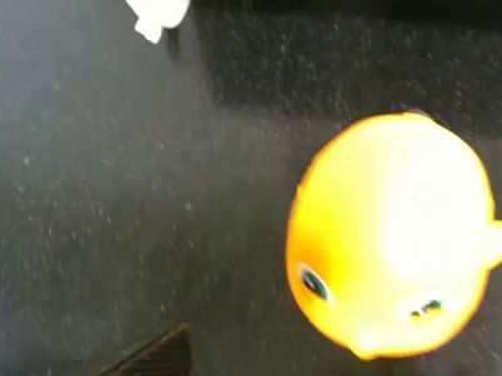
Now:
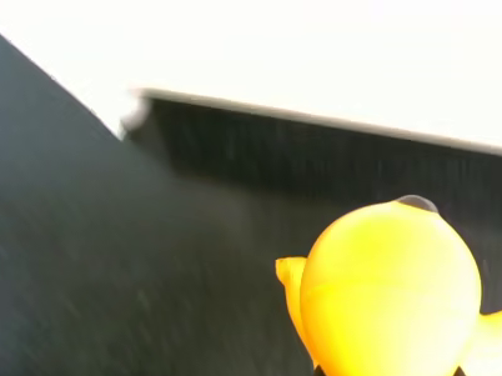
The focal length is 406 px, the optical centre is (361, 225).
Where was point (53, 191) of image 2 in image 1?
[95, 112]
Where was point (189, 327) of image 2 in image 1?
[251, 239]
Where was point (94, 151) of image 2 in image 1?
[137, 70]
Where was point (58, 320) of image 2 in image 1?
[104, 240]
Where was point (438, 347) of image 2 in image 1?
moved
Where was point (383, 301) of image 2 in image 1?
moved
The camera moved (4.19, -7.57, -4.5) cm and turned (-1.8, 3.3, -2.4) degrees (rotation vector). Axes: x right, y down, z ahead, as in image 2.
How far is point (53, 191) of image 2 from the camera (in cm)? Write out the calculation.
In image 1: (95, 112)
Lens distortion: small
With the camera's turn undone = (95, 112) rotated by (1.8, -3.3, 2.4) degrees = (63, 81)
Disparity in y = 81 - 191 = -110 px
Pixels from centre = 81 - 225 = -144 px
Depth = (focal length * move down - pixels from centre * move ahead) / disparity = (406 * (-7.57) - (-144) * (-4.5)) / (-110) = (-3073.42 - 648) / (-110) = -3721.42 / (-110) = 33.8 cm
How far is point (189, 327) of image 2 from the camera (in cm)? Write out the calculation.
In image 1: (251, 239)
Lens distortion: small
With the camera's turn undone = (251, 239) rotated by (1.8, -3.3, 2.4) degrees = (225, 221)
Disparity in y = 221 - 327 = -106 px
Pixels from centre = 221 - 225 = -4 px
Depth = (focal length * move down - pixels from centre * move ahead) / disparity = (406 * (-7.57) - (-4) * (-4.5)) / (-106) = (-3073.42 - 18) / (-106) = -3091.42 / (-106) = 29.2 cm
